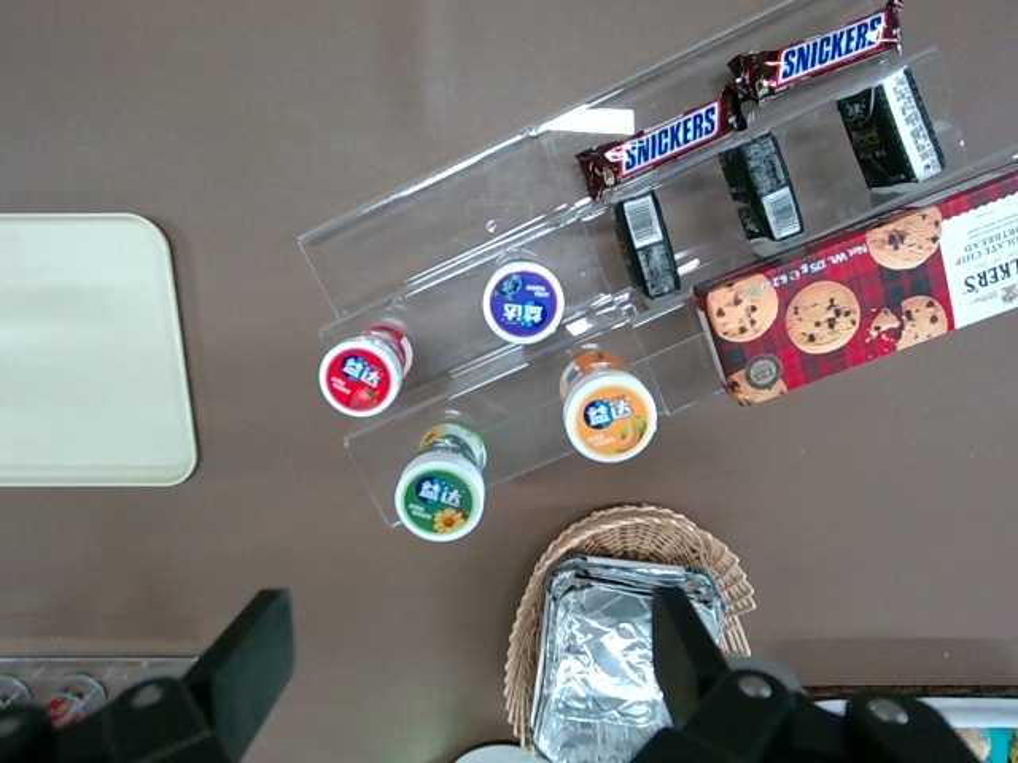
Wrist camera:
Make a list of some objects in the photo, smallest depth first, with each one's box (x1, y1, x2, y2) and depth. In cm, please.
green lid jar: [394, 423, 487, 542]; 39.5 cm
blue lid jar: [482, 259, 565, 345]; 39.6 cm
Snickers candy bar: [719, 134, 803, 242]; 43.1 cm
Snickers candy bar: [614, 192, 681, 299]; 44.5 cm
Snickers candy bar: [576, 86, 746, 200]; 47.0 cm
silver foil package: [531, 556, 725, 763]; 55.1 cm
clear acrylic display stand: [299, 0, 967, 525]; 55.6 cm
brown wicker basket: [504, 505, 756, 747]; 59.7 cm

